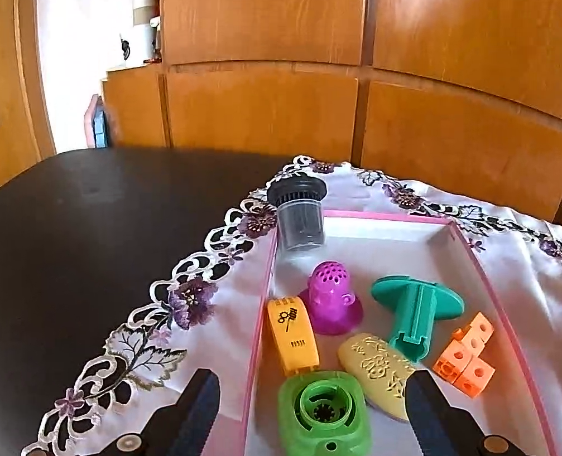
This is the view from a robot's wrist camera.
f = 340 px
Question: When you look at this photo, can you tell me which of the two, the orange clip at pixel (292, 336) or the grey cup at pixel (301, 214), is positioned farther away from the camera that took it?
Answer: The grey cup.

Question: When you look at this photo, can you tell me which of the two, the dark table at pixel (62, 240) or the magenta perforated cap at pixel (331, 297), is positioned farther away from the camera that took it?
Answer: The dark table.

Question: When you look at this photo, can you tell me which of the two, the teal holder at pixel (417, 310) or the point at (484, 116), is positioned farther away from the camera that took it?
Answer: The point at (484, 116).

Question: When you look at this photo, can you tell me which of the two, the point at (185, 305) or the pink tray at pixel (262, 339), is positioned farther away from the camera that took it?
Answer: The point at (185, 305).

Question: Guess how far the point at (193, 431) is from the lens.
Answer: About 7.8 centimetres.

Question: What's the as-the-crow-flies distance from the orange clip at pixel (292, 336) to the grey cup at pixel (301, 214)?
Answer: About 13.0 centimetres.

